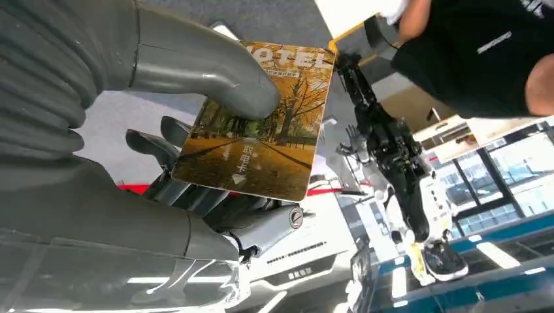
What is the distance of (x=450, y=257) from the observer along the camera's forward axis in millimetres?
2114

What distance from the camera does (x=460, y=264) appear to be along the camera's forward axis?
2.09m

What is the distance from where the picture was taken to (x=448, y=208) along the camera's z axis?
2062mm

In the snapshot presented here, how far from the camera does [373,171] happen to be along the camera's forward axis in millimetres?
1961

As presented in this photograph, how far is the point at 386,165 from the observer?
6.619 ft

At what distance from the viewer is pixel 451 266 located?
2076mm

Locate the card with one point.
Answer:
(261,124)

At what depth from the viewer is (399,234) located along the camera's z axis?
1905 mm
